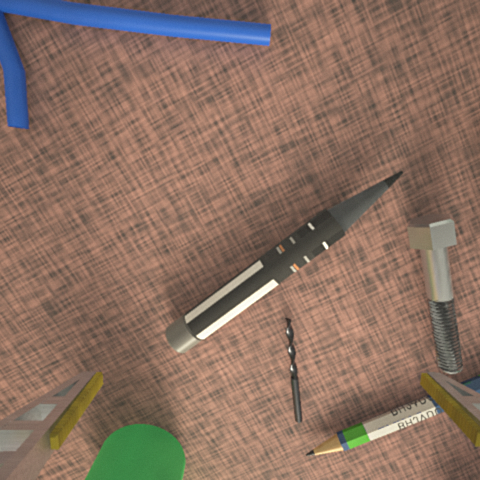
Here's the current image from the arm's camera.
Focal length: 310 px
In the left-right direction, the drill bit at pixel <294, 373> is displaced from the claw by 1.6cm right.
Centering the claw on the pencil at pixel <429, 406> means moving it 7.7cm right and 3.5cm down.
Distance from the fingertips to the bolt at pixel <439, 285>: 7.8cm.
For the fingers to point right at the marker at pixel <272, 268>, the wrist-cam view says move up.
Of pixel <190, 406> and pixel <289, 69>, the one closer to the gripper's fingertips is pixel <190, 406>.
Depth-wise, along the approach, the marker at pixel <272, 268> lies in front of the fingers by 2.1cm.
